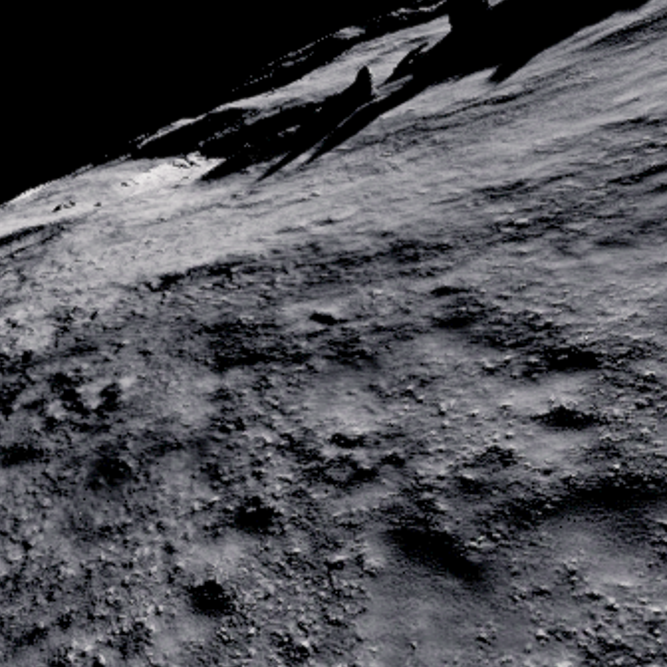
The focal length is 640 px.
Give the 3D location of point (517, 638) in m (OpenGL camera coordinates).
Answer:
(1.36, -2.20, -5.31)

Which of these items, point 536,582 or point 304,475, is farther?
point 304,475

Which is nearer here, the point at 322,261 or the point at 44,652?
the point at 44,652

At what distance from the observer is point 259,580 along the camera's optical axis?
7.03 meters

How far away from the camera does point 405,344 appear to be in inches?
383

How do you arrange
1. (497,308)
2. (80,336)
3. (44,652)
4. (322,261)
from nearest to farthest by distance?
1. (44,652)
2. (497,308)
3. (322,261)
4. (80,336)

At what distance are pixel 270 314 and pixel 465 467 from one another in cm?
683

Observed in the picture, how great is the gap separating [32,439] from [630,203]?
11508 millimetres

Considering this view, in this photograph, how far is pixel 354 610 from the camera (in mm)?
6219

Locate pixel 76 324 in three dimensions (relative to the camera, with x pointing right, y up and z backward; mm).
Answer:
(-7148, 350, -17608)

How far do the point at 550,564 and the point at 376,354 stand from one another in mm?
4629

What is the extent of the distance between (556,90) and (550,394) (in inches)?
706

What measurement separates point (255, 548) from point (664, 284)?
5895 millimetres

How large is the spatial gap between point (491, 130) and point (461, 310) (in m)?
12.9

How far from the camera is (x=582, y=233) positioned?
1048cm

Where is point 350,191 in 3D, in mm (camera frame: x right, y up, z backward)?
(540, 4768, -20504)

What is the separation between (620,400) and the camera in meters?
6.81

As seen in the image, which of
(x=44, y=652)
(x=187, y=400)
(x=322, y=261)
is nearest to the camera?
(x=44, y=652)

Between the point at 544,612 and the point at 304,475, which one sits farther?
the point at 304,475

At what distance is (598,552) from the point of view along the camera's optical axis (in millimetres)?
5534

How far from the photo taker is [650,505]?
5.64 metres

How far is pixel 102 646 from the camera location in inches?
284

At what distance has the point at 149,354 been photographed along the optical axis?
13.7m
